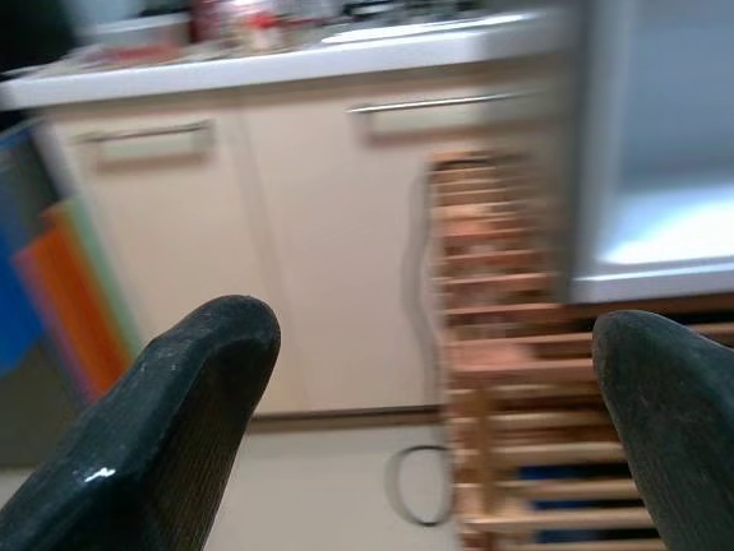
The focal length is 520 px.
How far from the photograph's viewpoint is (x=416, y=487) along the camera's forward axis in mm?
993

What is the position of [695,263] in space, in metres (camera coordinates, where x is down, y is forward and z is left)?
(-0.009, 0.390, -0.251)

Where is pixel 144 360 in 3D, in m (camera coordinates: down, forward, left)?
(0.012, 0.073, 0.030)

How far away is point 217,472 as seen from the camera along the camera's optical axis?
0.256 ft

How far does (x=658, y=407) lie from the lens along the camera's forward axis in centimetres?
7.9

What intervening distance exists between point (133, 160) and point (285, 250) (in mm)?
275

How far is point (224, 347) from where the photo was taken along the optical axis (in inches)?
3.11

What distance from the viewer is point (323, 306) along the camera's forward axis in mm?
946

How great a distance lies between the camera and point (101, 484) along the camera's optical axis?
5.7 cm

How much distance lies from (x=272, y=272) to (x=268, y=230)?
0.266 ft

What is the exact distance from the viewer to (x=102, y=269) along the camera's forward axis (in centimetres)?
93.0

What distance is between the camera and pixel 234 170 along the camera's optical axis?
0.829m

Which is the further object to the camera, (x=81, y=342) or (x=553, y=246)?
(x=81, y=342)

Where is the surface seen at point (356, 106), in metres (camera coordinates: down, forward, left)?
(-0.249, 0.769, 0.015)

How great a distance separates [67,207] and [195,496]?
3.100 ft

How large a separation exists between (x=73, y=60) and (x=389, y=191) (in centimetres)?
55.2

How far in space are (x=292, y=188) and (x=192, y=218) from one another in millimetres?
182

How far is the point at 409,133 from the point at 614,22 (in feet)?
1.606

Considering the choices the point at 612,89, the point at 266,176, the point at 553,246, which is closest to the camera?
the point at 612,89

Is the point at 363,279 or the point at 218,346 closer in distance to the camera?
the point at 218,346

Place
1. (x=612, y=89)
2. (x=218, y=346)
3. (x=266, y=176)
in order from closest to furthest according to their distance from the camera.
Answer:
(x=218, y=346)
(x=612, y=89)
(x=266, y=176)

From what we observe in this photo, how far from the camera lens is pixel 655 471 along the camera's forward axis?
3.13 inches

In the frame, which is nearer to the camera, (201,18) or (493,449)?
(493,449)
